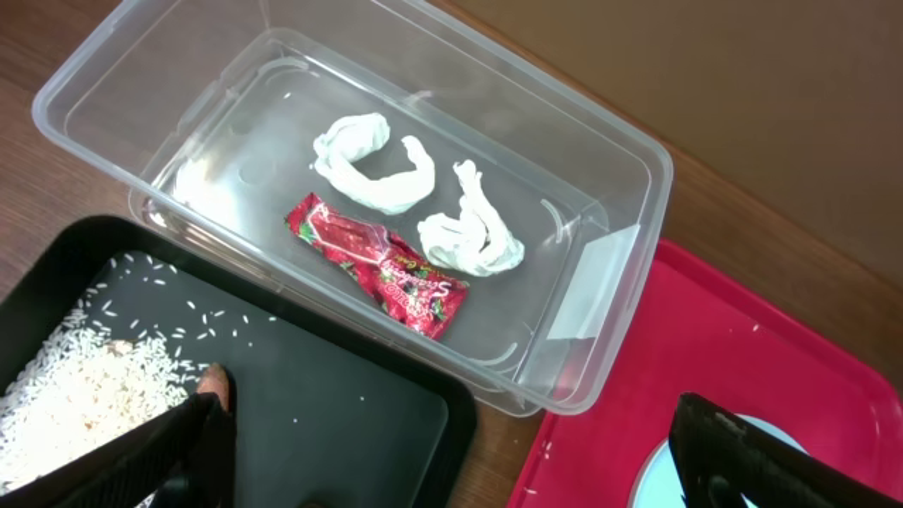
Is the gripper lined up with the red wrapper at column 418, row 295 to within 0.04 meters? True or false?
false
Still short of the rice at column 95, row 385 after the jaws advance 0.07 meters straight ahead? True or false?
true
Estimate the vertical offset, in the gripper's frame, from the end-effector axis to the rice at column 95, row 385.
down by 0.121 meters
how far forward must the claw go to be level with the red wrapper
approx. 0.206 meters
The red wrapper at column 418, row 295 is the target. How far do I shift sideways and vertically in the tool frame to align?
left by 0.023 meters, then down by 0.095 meters
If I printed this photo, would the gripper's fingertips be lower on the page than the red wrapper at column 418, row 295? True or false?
true
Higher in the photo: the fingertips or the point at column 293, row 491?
the fingertips
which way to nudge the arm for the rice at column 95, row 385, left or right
left
